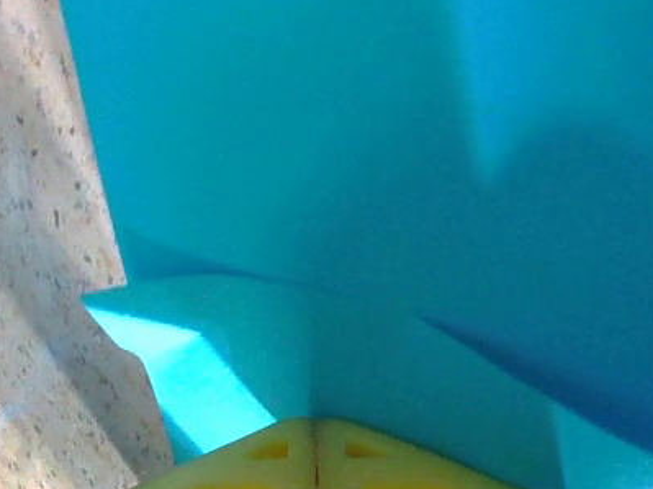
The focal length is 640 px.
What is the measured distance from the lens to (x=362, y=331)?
0.264ft

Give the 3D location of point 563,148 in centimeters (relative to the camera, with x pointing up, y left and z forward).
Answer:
(0.9, -2.1, 5.7)

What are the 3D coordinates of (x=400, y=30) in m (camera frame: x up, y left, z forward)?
(0.022, -0.007, 0.063)

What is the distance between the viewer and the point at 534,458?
0.230 feet

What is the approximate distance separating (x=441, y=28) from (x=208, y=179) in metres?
0.043

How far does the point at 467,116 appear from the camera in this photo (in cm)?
6.2

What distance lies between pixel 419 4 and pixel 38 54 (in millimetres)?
87

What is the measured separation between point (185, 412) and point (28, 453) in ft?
0.369

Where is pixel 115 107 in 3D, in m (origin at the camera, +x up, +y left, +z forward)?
(0.022, 0.034, 0.102)

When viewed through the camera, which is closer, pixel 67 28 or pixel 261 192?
pixel 261 192

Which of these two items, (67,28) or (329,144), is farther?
(67,28)

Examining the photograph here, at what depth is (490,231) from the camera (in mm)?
65

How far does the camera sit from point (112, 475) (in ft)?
0.514

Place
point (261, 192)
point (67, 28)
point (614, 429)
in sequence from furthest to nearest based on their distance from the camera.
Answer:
1. point (67, 28)
2. point (261, 192)
3. point (614, 429)

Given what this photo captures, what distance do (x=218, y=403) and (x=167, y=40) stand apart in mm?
59

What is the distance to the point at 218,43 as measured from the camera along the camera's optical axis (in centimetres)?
8.1

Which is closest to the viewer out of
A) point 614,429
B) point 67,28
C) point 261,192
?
point 614,429

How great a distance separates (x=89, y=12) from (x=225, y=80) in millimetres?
34

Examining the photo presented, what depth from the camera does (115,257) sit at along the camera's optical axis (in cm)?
12.2

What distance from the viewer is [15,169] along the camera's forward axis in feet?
0.464

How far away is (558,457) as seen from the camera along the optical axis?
0.068 meters

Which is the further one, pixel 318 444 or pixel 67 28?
pixel 67 28

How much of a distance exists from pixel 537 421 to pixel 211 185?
52 millimetres
